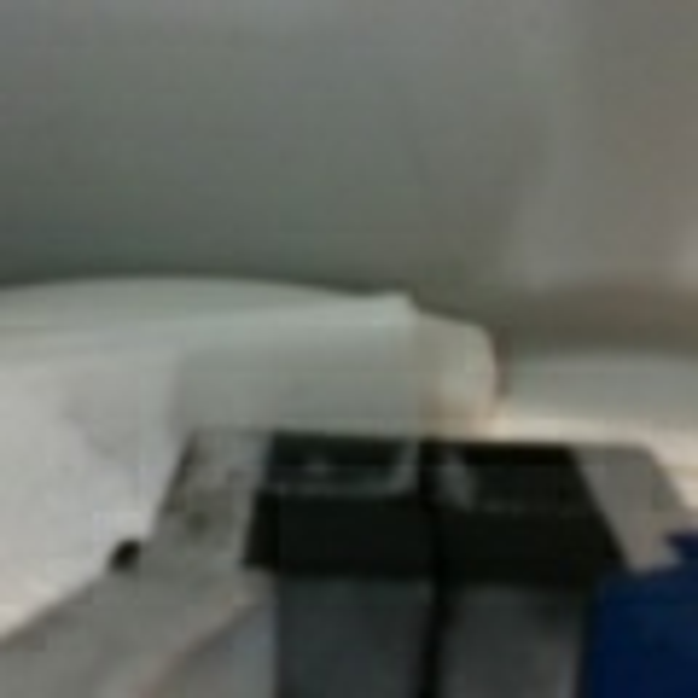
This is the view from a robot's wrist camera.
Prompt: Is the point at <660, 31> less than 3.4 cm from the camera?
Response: no

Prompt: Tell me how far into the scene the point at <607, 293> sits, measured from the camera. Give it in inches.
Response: Somewhere near 2.9 in.

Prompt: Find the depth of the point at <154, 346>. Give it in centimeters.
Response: It's roughly 6.3 cm from the lens.

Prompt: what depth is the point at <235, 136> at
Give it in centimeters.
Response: Looks like 7.2 cm.

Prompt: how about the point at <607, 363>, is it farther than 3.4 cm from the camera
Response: yes

